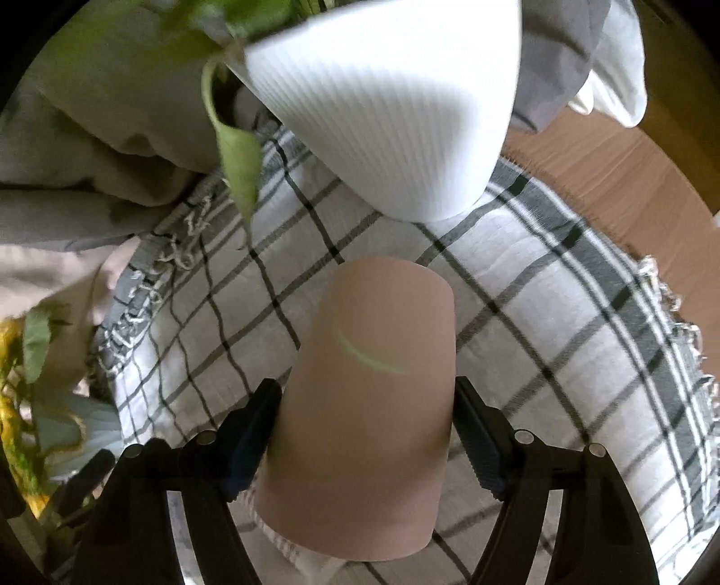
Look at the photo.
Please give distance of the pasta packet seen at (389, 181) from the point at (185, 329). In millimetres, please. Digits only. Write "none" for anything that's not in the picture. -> none
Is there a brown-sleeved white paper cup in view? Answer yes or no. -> No.
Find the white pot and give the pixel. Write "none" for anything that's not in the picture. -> (396, 113)
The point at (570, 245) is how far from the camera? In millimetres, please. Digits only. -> 142
